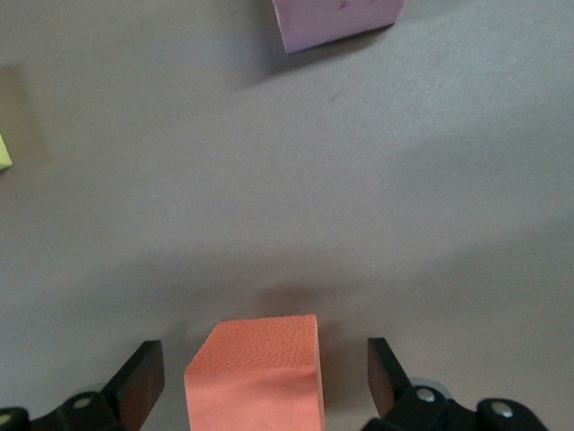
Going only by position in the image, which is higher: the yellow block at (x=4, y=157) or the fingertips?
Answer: the yellow block at (x=4, y=157)
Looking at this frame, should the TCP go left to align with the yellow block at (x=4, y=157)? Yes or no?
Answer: yes
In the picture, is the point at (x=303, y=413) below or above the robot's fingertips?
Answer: below
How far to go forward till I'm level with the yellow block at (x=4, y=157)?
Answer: ~2.4 inches
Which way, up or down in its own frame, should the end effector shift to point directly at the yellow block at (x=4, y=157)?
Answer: up
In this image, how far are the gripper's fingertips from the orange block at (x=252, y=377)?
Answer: ~0.7 inches
